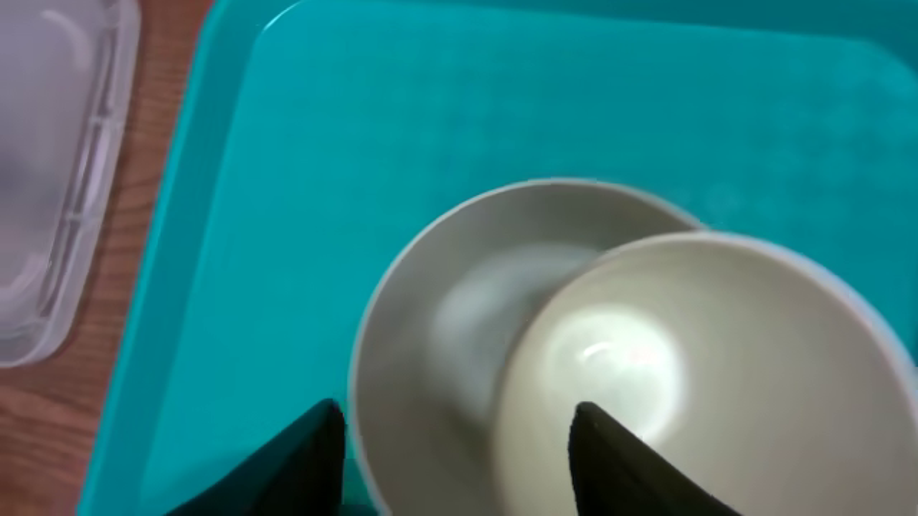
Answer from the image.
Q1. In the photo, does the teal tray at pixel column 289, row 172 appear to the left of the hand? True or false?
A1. true

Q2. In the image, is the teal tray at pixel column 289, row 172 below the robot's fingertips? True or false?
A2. false

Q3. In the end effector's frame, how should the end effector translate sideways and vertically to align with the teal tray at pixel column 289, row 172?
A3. 0.073 m to the left, 0.020 m up

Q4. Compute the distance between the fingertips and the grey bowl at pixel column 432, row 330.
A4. approx. 0.071 m

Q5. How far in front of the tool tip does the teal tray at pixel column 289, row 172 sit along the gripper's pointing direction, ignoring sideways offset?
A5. approx. 0.126 m

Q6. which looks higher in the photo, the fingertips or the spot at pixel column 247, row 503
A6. the fingertips

